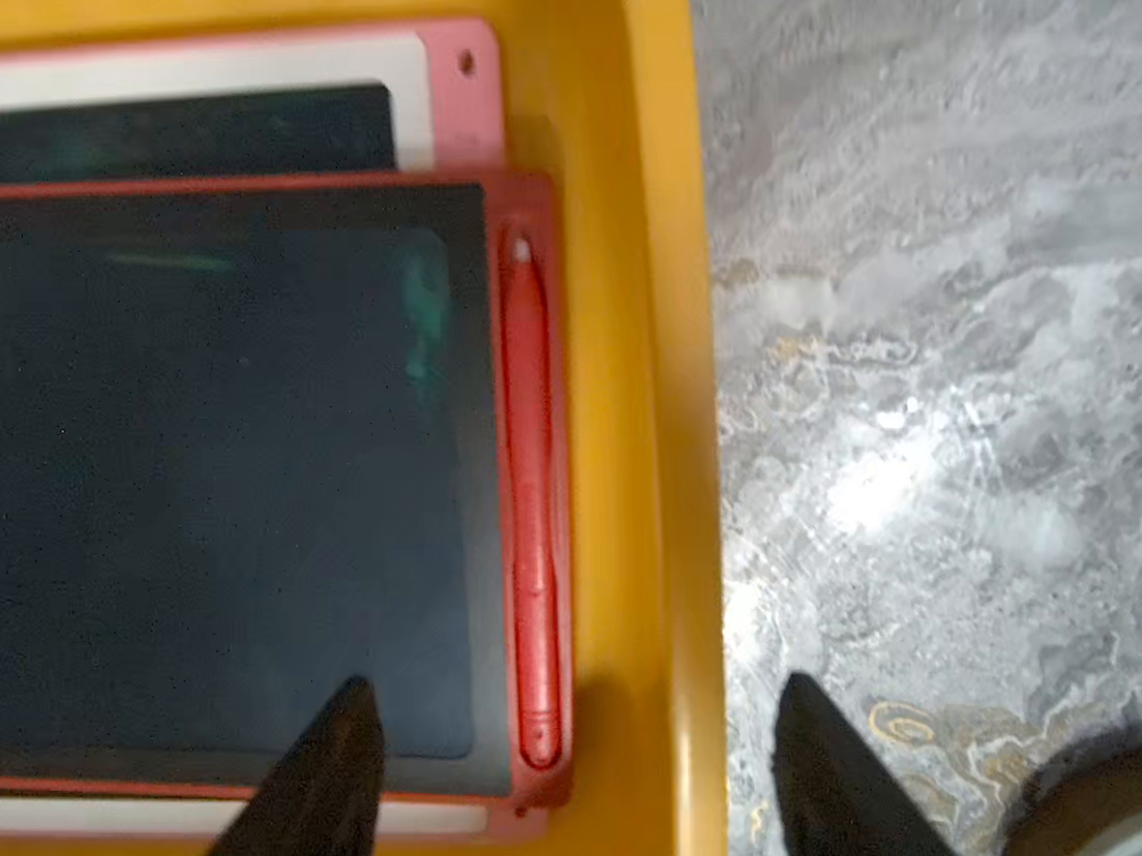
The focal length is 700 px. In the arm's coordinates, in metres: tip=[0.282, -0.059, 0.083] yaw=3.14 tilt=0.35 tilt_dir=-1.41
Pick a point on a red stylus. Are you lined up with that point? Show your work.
Red stylus: at (527, 323)
Going straight down, the gripper lands at: (609, 520)
Error right in the picture ~ -0.019 m
Error up in the picture ~ 0.044 m
Picture right, in the arm's axes = (cos(yaw), sin(yaw)) = (cos(3.14), sin(3.14)) = (-1.000, 0.002)
Picture up, in the arm's axes = (-sin(yaw), cos(yaw)) = (-0.002, -1.000)
Move = error right * picture right + error up * picture up = -0.019 * (-1.000, 0.002) + 0.044 * (-0.002, -1.000) = (0.019, -0.044) m
Target = tip + move = (0.282, -0.059) + (0.019, -0.044) = (0.301, -0.103) m
Length of the move = sqrt(0.019**2 + (-0.044)**2) = 0.048 m
Lined up (within 0.02 m)? 0.048 >= 0.02, so no
